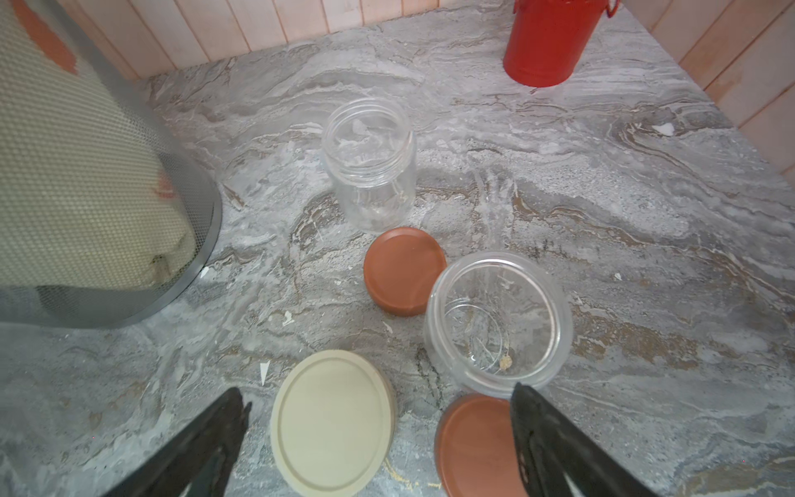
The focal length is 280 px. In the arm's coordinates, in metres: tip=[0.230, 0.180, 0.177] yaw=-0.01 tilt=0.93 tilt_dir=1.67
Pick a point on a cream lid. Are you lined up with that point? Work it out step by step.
Cream lid: at (332, 418)
Spot straight below the gripper: (411, 396)
Error right in the image ≈ -0.048 m
Error up in the image ≈ -0.011 m
Image right, in the arm's axes = (cos(yaw), sin(yaw)) = (cos(-0.01), sin(-0.01)) = (1.000, -0.010)
Image up, in the arm's axes = (-sin(yaw), cos(yaw)) = (0.010, 1.000)
Move = error right × image right + error up × image up = -0.048 × (1.000, -0.010) + (-0.011) × (0.010, 1.000) = (-0.048, -0.011) m
Goal = tip + move = (0.230, 0.180) + (-0.048, -0.011) = (0.182, 0.169) m
Length of the move = √((-0.048)² + (-0.011)²) = 0.049 m
Lined up (within 0.02 m)? 0.049 ≥ 0.02, so no
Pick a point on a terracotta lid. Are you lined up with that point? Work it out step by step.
Terracotta lid: at (404, 259)
Spot straight below the gripper: (411, 396)
Error right in the image ≈ -0.002 m
Error up in the image ≈ 0.115 m
Image right, in the arm's axes = (cos(yaw), sin(yaw)) = (cos(-0.01), sin(-0.01)) = (1.000, -0.010)
Image up, in the arm's axes = (-sin(yaw), cos(yaw)) = (0.010, 1.000)
Move = error right × image right + error up × image up = -0.002 × (1.000, -0.010) + 0.115 × (0.010, 1.000) = (-0.001, 0.115) m
Goal = tip + move = (0.230, 0.180) + (-0.001, 0.115) = (0.229, 0.295) m
Length of the move = √((-0.001)² + 0.115²) = 0.115 m
Lined up (within 0.02 m)? 0.115 ≥ 0.02, so no
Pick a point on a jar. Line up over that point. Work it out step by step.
Jar: at (368, 133)
Spot straight below the gripper: (411, 396)
Error right in the image ≈ -0.025 m
Error up in the image ≈ 0.196 m
Image right, in the arm's axes = (cos(yaw), sin(yaw)) = (cos(-0.01), sin(-0.01)) = (1.000, -0.010)
Image up, in the arm's axes = (-sin(yaw), cos(yaw)) = (0.010, 1.000)
Move = error right × image right + error up × image up = -0.025 × (1.000, -0.010) + 0.196 × (0.010, 1.000) = (-0.023, 0.196) m
Goal = tip + move = (0.230, 0.180) + (-0.023, 0.196) = (0.207, 0.376) m
Length of the move = √((-0.023)² + 0.196²) = 0.197 m
Lined up already (within 0.02 m)? 0.197 ≥ 0.02, so no
